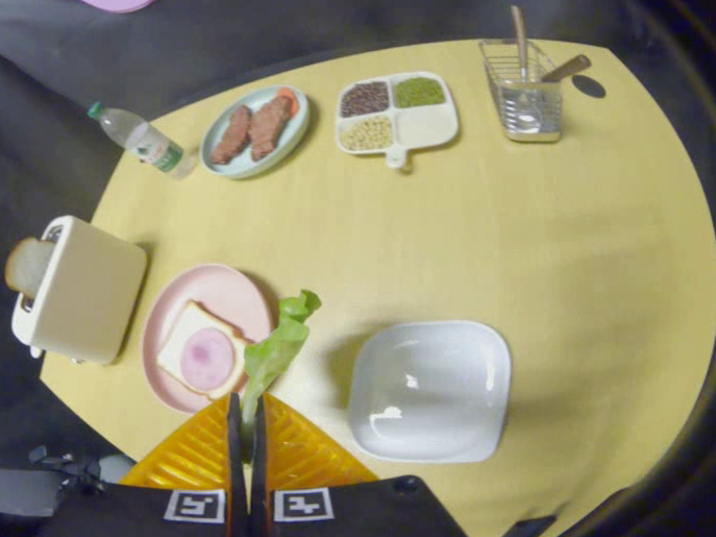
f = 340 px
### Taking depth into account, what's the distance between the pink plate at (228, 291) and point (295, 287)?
9 centimeters

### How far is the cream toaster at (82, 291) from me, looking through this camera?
36 centimeters

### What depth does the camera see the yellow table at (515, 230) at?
32 centimeters

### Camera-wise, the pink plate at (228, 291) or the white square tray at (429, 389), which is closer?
The white square tray

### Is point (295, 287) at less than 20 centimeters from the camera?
No

